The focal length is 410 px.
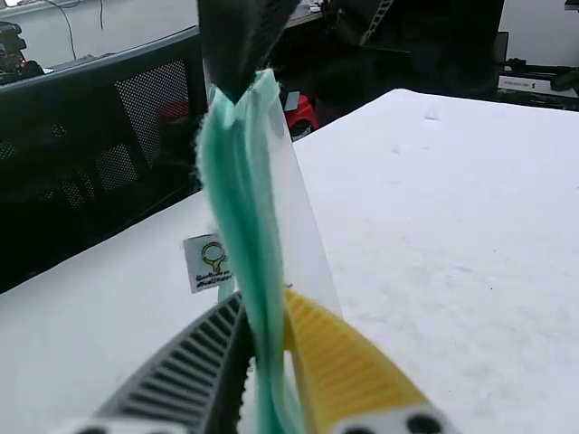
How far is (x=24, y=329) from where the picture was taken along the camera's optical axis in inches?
15.04

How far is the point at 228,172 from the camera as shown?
5.04 inches

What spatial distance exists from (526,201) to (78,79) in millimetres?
495

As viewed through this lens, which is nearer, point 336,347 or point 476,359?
point 336,347

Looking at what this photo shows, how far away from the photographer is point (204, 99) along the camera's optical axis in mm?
630

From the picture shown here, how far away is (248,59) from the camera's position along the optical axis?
12.7 centimetres

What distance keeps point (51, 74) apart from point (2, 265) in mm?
286

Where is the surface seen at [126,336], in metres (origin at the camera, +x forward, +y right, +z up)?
(0.351, -0.140, -0.102)

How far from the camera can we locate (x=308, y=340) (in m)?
0.117

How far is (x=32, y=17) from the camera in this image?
156.9 centimetres

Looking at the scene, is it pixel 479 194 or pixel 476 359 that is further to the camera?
pixel 479 194

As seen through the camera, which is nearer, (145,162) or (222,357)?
(222,357)

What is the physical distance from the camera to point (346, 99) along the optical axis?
1.951 metres

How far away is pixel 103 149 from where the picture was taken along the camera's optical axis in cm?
55.3

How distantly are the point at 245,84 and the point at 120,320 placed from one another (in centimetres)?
30.5

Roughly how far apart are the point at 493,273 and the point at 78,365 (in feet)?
1.135

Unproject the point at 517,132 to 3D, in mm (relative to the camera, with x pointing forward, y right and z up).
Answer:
(528, 293, 110)
